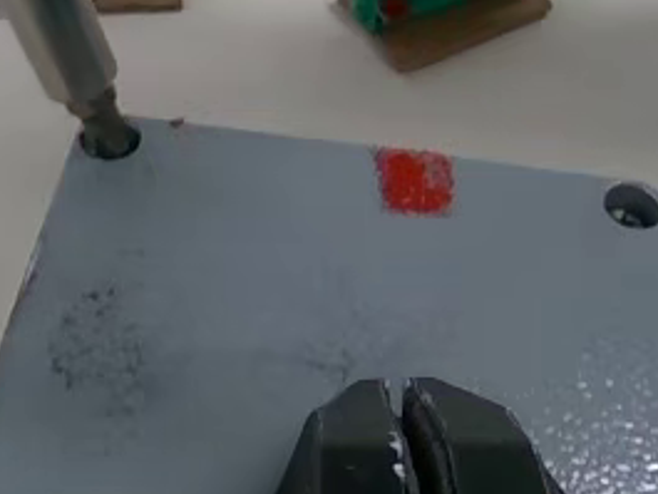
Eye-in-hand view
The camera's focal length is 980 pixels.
| closest between point (274,23) and point (361,197) | point (361,197) |
| point (100,90) distance from point (274,23) (centimeters) | 12.1 |
| more remote of point (549,55) and point (520,271) | point (549,55) |
| true distance point (361,197) to point (306,28) (centimeters) | 13.9 |
| estimated depth of point (299,217) (centimeters) | 11.6 |
